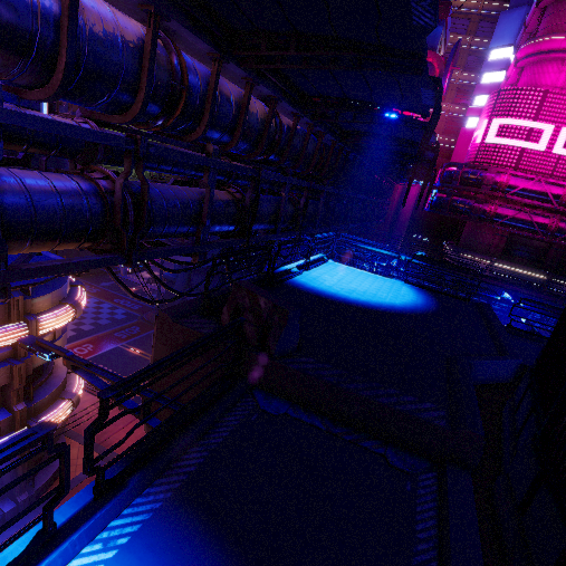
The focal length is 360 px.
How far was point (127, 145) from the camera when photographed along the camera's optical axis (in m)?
6.82

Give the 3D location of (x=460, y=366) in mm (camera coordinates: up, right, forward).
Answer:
(-1757, 3697, 7058)

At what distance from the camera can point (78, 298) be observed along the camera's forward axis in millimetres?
16331

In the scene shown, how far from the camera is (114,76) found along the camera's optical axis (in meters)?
6.52

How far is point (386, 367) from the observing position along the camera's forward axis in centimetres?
659

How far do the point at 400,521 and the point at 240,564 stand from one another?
6.56 ft

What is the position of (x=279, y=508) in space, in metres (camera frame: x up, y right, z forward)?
(-2.63, -0.03, 3.98)

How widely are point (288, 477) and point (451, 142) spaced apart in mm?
65495

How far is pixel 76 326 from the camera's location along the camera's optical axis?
109 feet

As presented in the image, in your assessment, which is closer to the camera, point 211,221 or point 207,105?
point 207,105

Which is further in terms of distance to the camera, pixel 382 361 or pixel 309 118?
pixel 309 118

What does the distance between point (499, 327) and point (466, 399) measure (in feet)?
19.7

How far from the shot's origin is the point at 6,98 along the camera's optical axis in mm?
5505

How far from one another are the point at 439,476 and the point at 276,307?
3.61 m

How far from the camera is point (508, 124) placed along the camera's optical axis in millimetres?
30950

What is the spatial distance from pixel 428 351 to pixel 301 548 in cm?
542

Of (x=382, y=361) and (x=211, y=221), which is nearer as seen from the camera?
(x=382, y=361)

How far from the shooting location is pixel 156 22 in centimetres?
666

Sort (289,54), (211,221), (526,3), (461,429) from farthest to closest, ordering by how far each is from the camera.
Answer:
1. (526,3)
2. (211,221)
3. (289,54)
4. (461,429)

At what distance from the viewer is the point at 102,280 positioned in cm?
4472

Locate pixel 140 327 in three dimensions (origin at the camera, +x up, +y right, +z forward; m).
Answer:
(-4.47, -13.59, 35.21)

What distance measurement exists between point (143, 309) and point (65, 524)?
38.1 meters

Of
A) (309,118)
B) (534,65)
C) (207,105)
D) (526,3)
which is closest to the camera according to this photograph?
(207,105)
